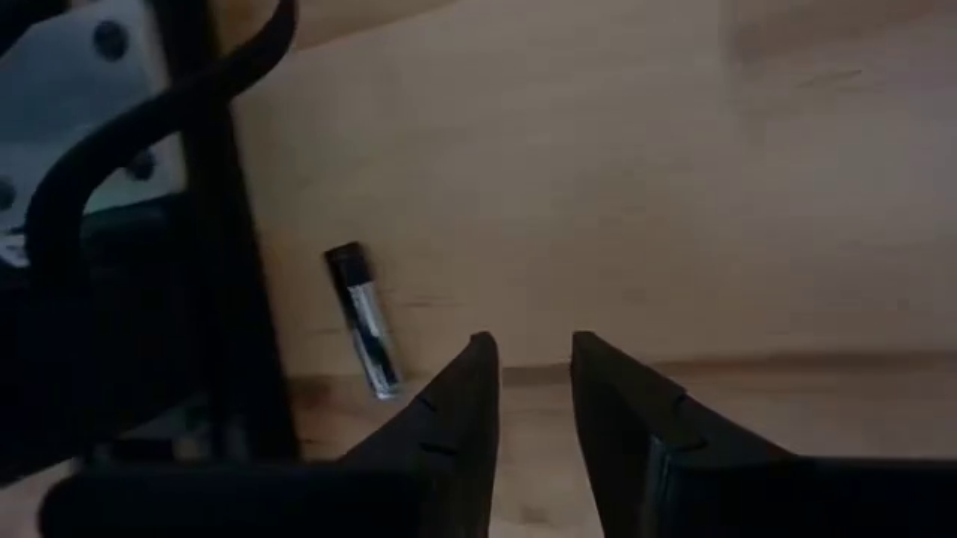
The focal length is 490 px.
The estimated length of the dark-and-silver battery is 4.7 centimetres.
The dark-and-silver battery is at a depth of 14.1 centimetres.
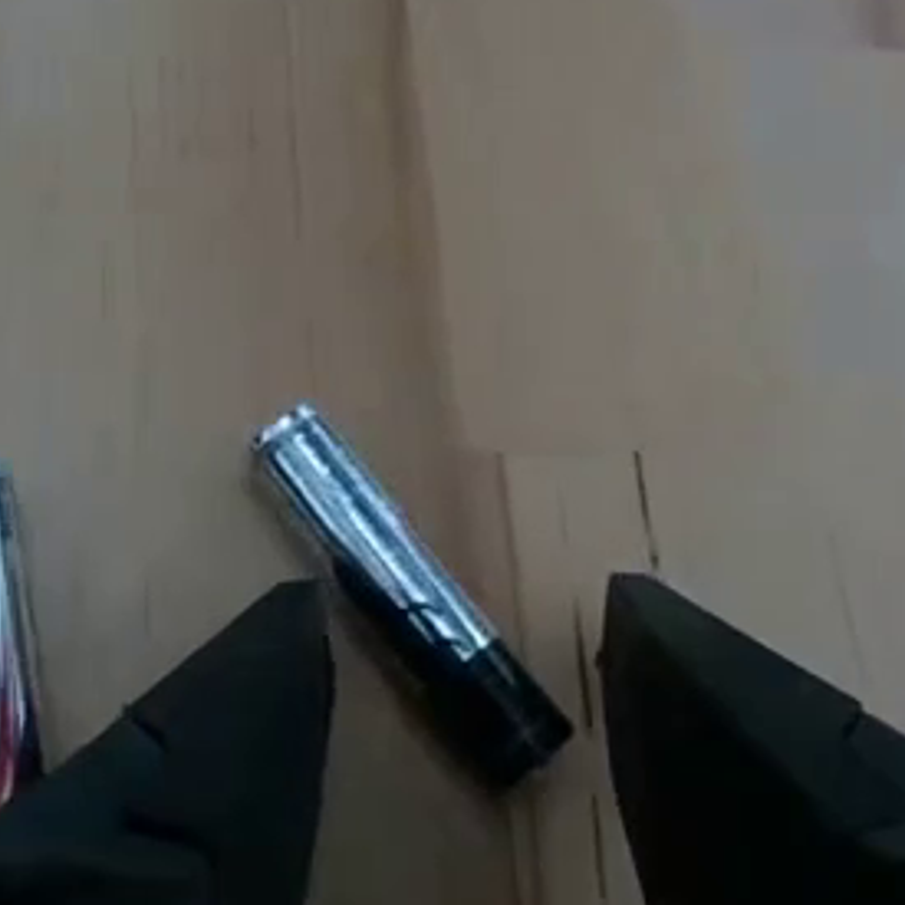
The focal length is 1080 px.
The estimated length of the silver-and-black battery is 4.2 centimetres.
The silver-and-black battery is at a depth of 10.3 centimetres.
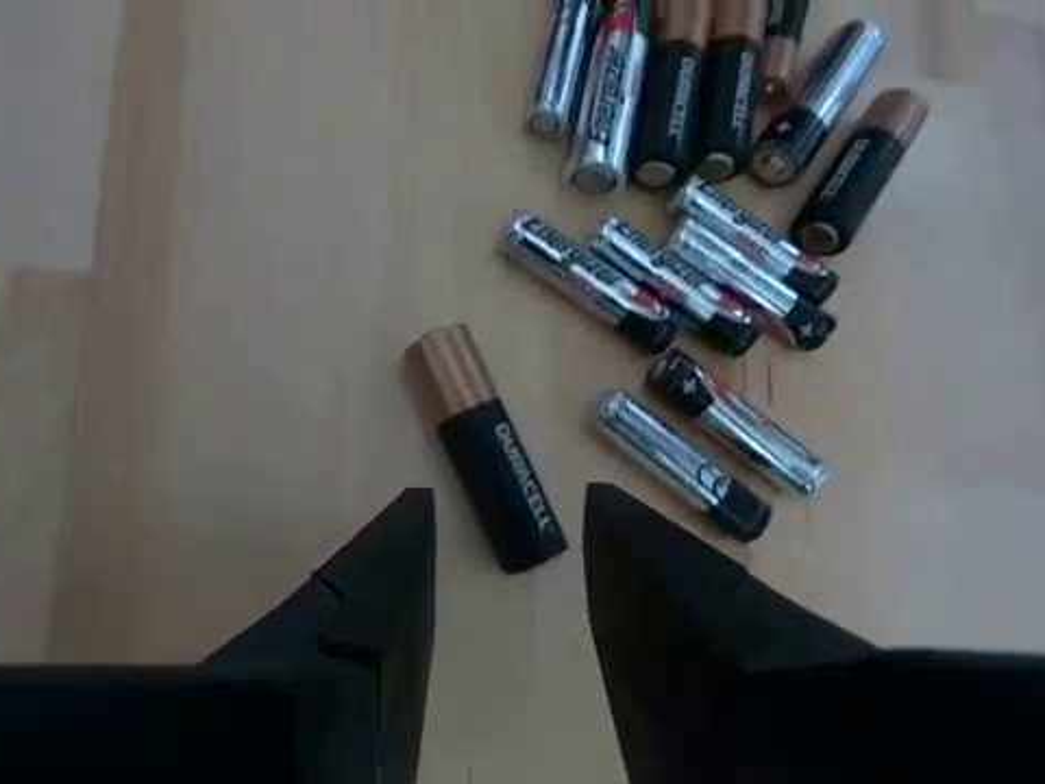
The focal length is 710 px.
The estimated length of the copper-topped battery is 5.0 centimetres.
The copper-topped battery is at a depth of 13.6 centimetres.
